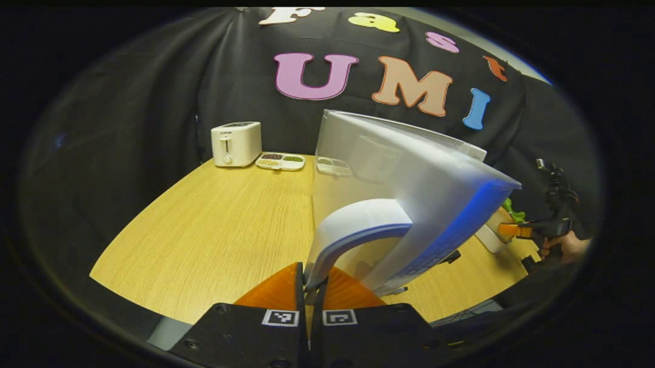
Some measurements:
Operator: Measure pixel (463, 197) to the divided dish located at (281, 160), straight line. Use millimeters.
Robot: 648
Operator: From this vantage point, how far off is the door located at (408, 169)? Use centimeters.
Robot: 9.8
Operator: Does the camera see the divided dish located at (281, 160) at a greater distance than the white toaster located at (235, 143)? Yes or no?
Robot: Yes.
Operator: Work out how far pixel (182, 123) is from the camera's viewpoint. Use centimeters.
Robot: 58.6
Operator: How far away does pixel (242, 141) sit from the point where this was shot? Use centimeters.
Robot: 54.0
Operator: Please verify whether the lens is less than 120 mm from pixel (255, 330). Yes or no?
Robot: Yes.
